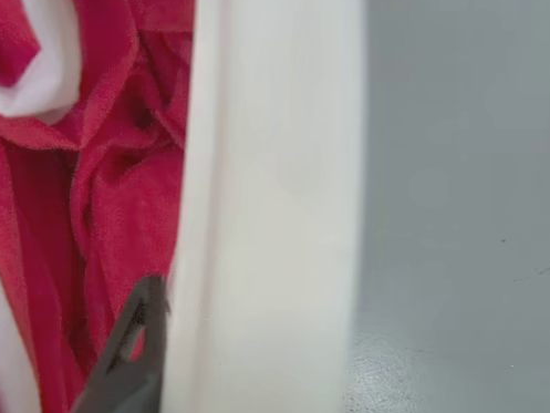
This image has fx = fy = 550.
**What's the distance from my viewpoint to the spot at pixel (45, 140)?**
10.2 cm

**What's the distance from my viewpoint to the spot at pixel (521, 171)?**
19.2 cm

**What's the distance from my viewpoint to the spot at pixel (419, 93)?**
19.1 cm

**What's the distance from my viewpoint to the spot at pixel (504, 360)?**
19.9 cm

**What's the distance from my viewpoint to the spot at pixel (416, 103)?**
19.2 cm

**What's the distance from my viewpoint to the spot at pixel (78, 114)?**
10.2 cm

